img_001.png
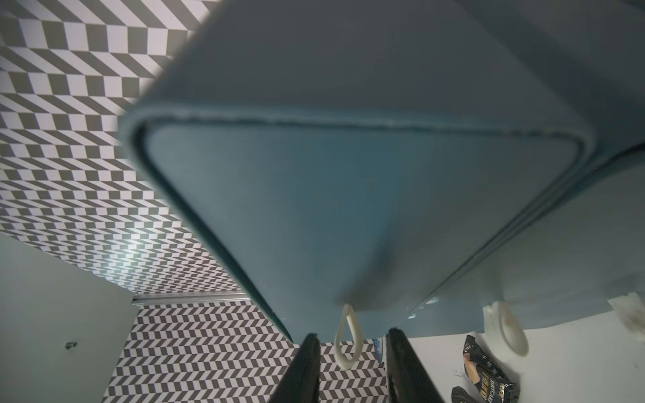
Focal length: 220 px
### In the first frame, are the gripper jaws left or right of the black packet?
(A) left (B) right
(A) left

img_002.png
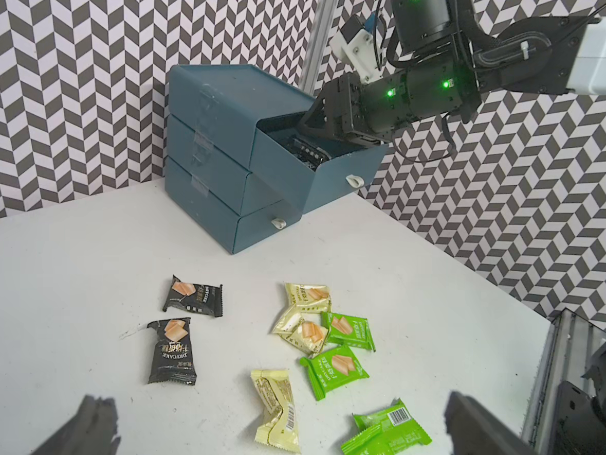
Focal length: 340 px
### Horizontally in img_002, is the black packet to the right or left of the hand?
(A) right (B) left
(B) left

